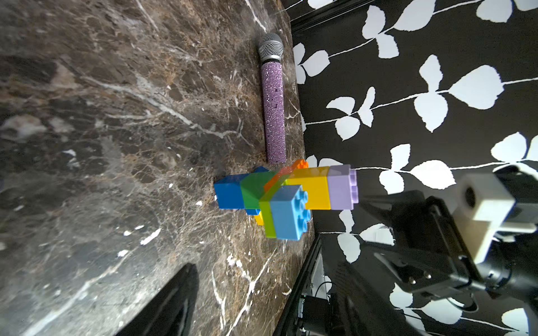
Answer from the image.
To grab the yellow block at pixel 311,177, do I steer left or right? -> right
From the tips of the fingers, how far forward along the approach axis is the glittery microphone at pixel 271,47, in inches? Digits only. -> 13.7
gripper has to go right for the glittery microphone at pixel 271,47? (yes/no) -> Yes.
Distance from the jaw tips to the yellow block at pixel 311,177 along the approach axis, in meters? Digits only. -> 0.095
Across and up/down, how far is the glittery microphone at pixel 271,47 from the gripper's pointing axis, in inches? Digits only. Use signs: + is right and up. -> 0.6, 4.3
